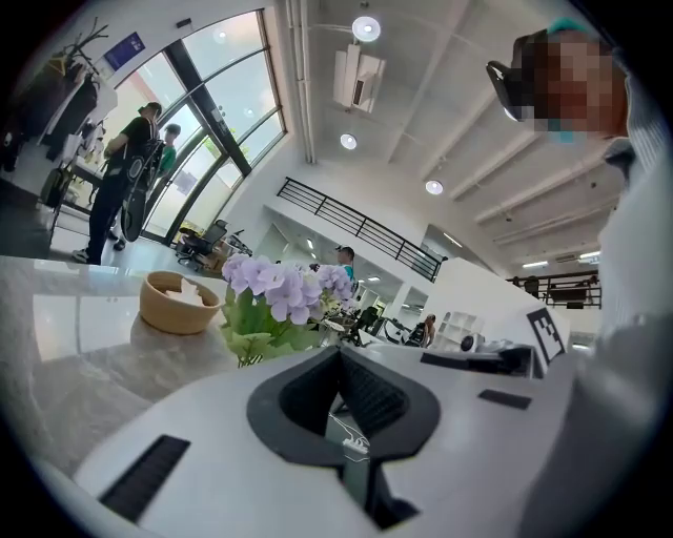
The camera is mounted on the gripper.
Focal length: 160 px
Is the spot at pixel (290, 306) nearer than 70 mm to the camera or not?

no

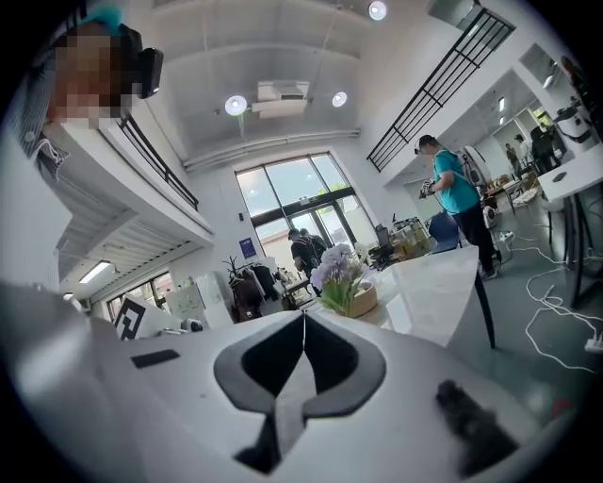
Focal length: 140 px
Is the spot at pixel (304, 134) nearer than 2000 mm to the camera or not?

no

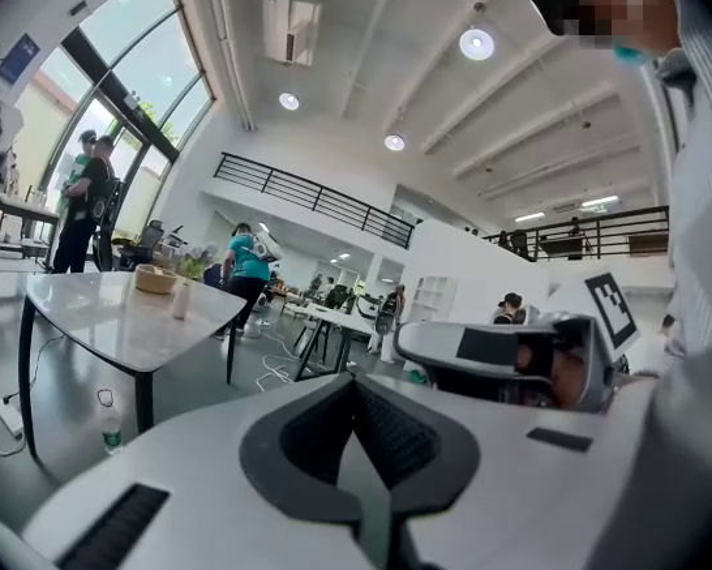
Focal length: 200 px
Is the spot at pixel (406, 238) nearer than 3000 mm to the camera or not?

no

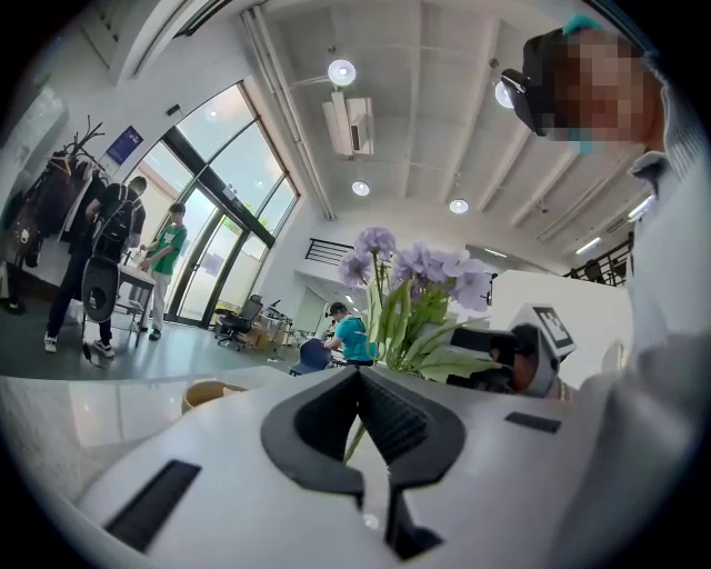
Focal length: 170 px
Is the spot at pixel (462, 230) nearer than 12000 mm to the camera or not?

yes

